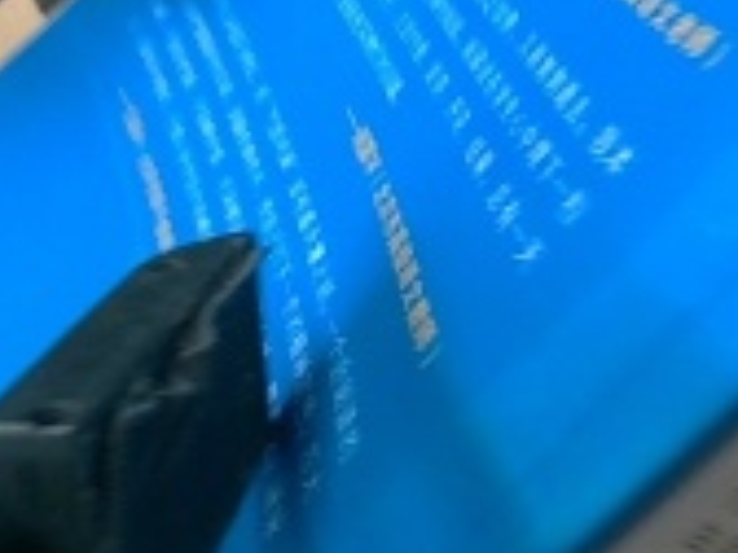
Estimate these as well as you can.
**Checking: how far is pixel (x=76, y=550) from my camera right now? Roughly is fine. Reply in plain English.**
Estimated at 7 cm.

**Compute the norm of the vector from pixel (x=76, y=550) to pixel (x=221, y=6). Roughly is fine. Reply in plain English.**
About 13 cm.

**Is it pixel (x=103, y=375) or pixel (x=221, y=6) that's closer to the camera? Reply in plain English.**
Pixel (x=103, y=375), I think.

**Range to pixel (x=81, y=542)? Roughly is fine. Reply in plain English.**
It's roughly 7 cm from the lens.

